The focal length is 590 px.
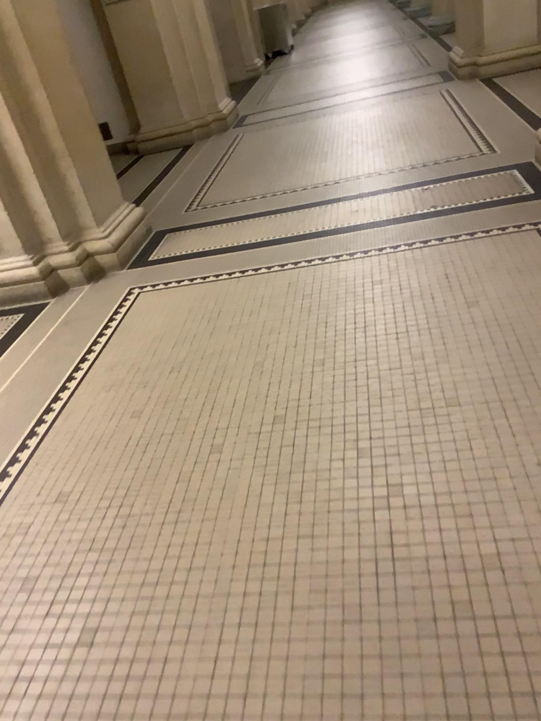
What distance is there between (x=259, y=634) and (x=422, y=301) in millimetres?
1703

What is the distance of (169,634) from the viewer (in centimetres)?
152

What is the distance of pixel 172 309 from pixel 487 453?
1.94 m

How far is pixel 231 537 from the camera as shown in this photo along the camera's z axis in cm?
175

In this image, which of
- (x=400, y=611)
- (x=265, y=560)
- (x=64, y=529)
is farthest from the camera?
(x=64, y=529)

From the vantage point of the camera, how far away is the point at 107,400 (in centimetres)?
257

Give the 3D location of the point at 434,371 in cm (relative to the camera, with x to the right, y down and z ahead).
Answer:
(62, 7, 222)

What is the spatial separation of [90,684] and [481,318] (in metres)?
1.91

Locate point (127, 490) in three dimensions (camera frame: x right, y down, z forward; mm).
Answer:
(-489, 472, 2035)

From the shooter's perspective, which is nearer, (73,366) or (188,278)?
(73,366)

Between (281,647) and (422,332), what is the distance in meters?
1.45

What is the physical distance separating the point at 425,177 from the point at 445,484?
9.83 feet

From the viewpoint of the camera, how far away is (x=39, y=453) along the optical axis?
92.6 inches

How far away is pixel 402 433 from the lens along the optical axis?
1.97 metres

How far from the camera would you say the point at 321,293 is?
301cm

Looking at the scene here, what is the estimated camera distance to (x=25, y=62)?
11.0 ft

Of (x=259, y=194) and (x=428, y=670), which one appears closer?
(x=428, y=670)

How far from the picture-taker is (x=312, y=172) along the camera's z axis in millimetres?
4945

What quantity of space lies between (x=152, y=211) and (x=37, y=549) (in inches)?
138

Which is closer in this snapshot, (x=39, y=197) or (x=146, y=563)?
(x=146, y=563)

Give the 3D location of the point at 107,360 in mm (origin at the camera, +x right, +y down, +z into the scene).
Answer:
(-788, 38, 2883)

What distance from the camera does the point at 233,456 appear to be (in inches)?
81.1

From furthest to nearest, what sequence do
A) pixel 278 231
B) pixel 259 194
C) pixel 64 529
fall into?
pixel 259 194 > pixel 278 231 > pixel 64 529
